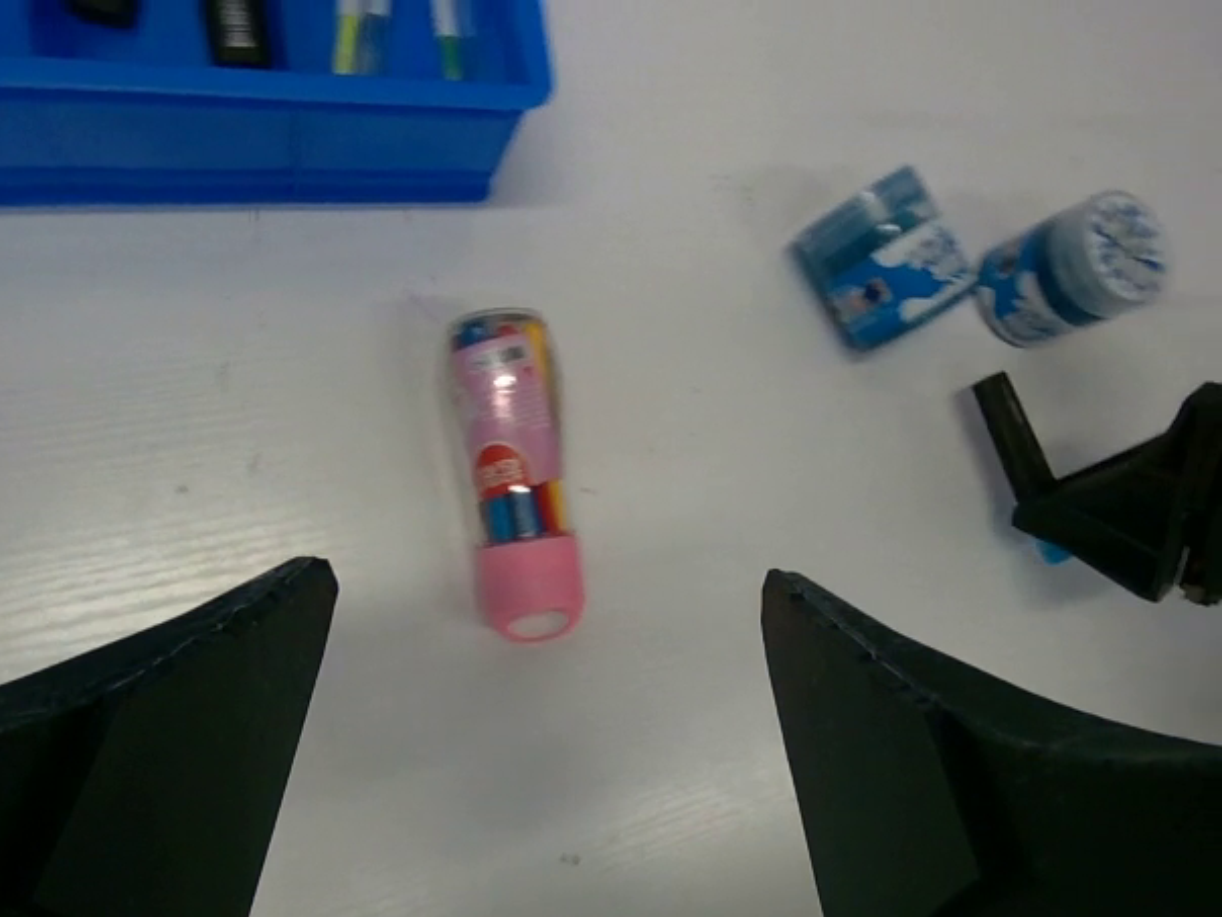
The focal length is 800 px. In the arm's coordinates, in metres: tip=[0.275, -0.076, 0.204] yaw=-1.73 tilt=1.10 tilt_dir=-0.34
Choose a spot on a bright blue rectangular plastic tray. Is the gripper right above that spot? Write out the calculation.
Bright blue rectangular plastic tray: at (55, 110)
Spot straight below the gripper: (411, 614)
Gap right in the picture ≈ -0.130 m
Gap up in the picture ≈ 0.155 m
Picture right, in the arm's axes = (cos(yaw), sin(yaw)) = (cos(-1.73), sin(-1.73)) = (-0.159, -0.987)
Picture up, in the arm's axes = (-sin(yaw), cos(yaw)) = (0.987, -0.159)
Move = gap right * picture right + gap up * picture up = -0.130 * (-0.159, -0.987) + 0.155 * (0.987, -0.159) = (0.174, 0.104) m
Target = tip + move = (0.275, -0.076) + (0.174, 0.104) = (0.449, 0.028) m
Distance to move = sqrt(0.174^2 + 0.104^2) = 0.203 m
Lined up (within 0.02 m)? 0.203 >= 0.02, so no
